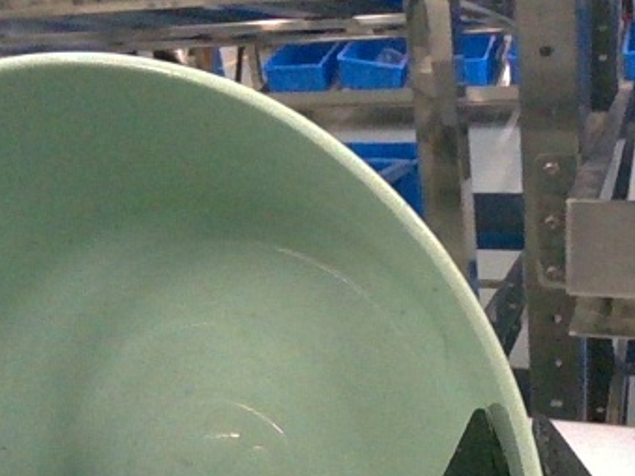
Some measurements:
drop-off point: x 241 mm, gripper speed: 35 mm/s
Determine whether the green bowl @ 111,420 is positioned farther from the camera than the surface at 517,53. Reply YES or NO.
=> NO.
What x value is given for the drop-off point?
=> 241 mm
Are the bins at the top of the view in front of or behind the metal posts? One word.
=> Behind
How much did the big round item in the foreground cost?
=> I can't tell its price from the photo.
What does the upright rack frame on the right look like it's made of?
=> It looks like metal, with bolts and holes along the posts.
